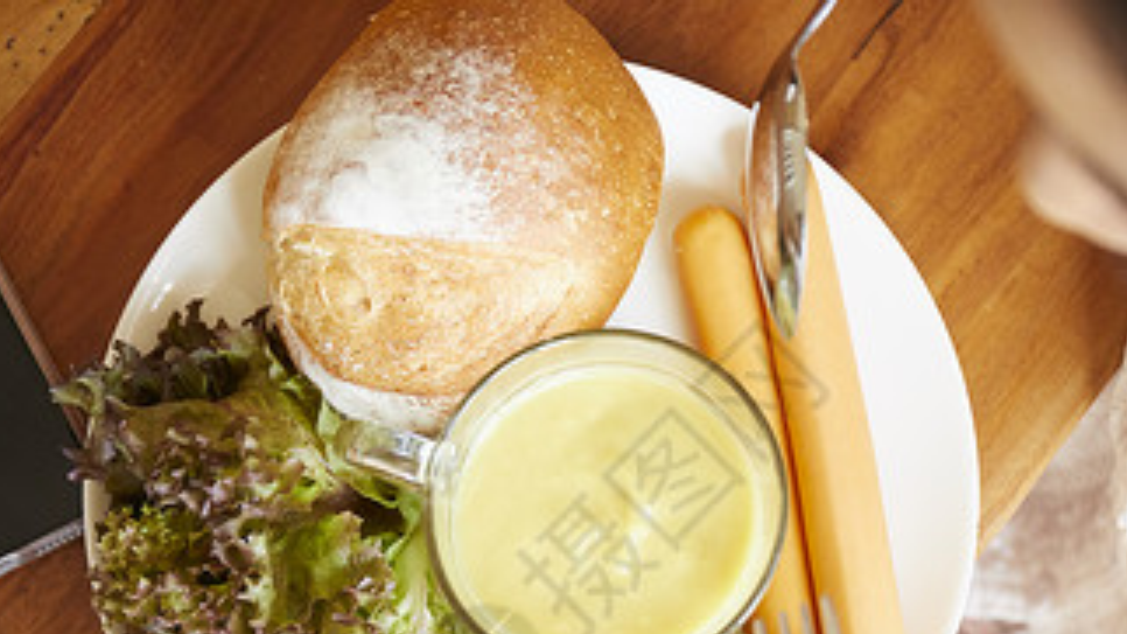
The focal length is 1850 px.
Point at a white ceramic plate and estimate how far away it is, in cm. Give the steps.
Pixel: (656, 306)
Edge pixels: (222, 180), (971, 425)
Apparent span = sqrt((971 - 222)**2 + (425 - 180)**2) = 788 px
Actual span ~ 22.2 cm
Distance from the camera = focal length * actual span / apparent span = 1850 * 22.2 / 788 = 52.1 cm
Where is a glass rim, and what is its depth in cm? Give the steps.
Pixel: (754, 457)
Edge pixels: (449, 604), (768, 422)
Apparent span = sqrt((768 - 449)**2 + (604 - 422)**2) = 367 px
Actual span ~ 9.8 cm
Distance from the camera = focal length * actual span / apparent span = 1850 * 9.8 / 367 = 49.4 cm
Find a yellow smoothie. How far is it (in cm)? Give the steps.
Pixel: (607, 520)
Edge pixels: (442, 551), (775, 495)
Apparent span = sqrt((775 - 442)**2 + (551 - 495)**2) = 338 px
Actual span ~ 9.0 cm
Distance from the camera = focal length * actual span / apparent span = 1850 * 9.0 / 338 = 49.3 cm
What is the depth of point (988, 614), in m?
0.645
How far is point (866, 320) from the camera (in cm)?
52.2
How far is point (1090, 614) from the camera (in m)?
0.609
